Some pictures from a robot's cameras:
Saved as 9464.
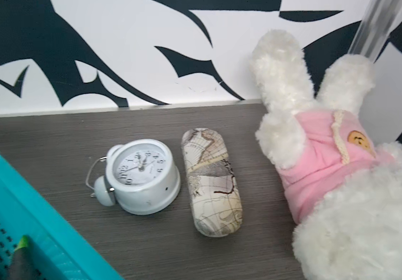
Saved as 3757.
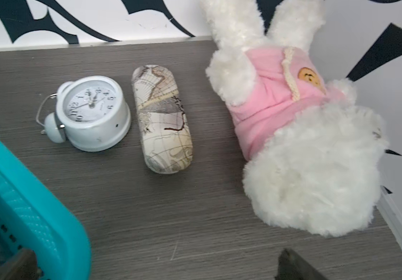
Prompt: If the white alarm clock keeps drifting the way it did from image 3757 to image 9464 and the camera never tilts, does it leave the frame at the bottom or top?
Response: Bottom

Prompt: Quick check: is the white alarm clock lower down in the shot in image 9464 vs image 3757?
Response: Yes

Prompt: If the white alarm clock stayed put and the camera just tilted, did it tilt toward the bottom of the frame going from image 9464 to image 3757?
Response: Yes

